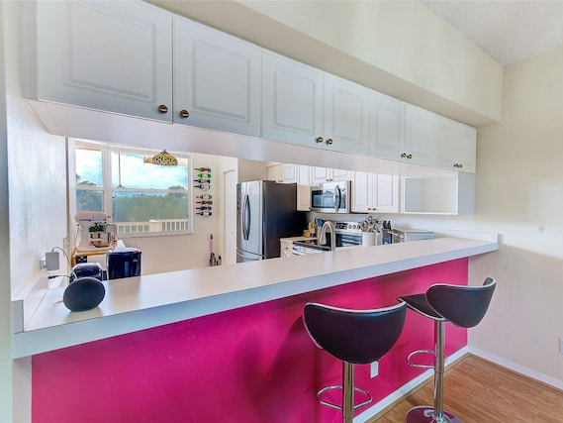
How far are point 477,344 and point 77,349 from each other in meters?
3.23

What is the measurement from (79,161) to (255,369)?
4.26 m

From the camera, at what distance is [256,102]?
132cm

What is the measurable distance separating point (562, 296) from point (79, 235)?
4518 mm

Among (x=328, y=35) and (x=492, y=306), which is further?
(x=492, y=306)

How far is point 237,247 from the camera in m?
4.52

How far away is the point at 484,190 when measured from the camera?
2622 mm

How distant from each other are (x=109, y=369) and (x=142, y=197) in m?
4.07

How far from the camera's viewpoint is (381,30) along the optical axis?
5.06 feet

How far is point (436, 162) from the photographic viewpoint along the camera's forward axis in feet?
7.26

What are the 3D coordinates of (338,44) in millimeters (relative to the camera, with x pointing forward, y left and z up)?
(1371, -286, 827)

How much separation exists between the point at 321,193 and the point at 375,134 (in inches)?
78.9

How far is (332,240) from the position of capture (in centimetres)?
229

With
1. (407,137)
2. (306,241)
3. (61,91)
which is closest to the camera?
(61,91)

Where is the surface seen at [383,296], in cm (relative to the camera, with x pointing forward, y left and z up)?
(194, -72, -60)

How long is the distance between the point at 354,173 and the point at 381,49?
1939mm

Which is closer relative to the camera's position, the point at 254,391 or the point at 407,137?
the point at 254,391

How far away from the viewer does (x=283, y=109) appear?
1407 millimetres

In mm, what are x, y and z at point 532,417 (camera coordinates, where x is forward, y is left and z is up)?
(1872, -1751, -1432)

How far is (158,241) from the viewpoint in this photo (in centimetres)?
473

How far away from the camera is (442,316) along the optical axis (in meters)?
1.59

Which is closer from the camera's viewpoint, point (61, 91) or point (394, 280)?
point (61, 91)

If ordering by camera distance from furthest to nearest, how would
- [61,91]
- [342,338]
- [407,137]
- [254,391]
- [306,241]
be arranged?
[306,241] > [407,137] > [254,391] > [342,338] > [61,91]
